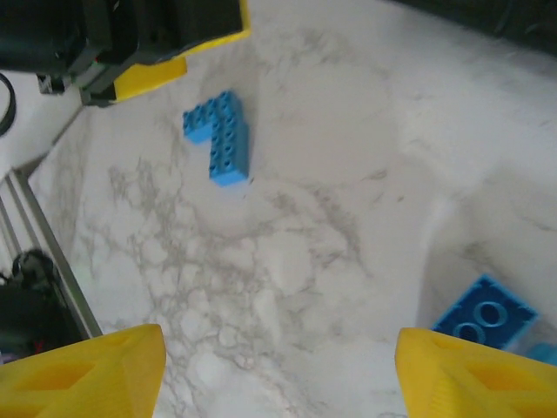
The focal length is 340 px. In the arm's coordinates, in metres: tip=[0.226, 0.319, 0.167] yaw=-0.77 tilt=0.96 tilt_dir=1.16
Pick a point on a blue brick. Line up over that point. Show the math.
Blue brick: pixel (490, 317)
Going straight down, the gripper lands at: (388, 362)
Error right in the picture ≈ 0.060 m
Error up in the picture ≈ 0.021 m
Picture right, in the arm's axes = (cos(yaw), sin(yaw)) = (cos(-0.77), sin(-0.77)) = (0.718, -0.696)
Picture up, in the arm's axes = (-sin(yaw), cos(yaw)) = (0.696, 0.718)
Move = error right × picture right + error up × picture up = 0.060 × (0.718, -0.696) + 0.021 × (0.696, 0.718) = (0.058, -0.027) m
Target = tip + move = (0.226, 0.319) + (0.058, -0.027) = (0.284, 0.292) m
Distance to move = √(0.058² + (-0.027)²) = 0.064 m
Lined up to begin with (within 0.02 m)? 0.064 ≥ 0.02, so no
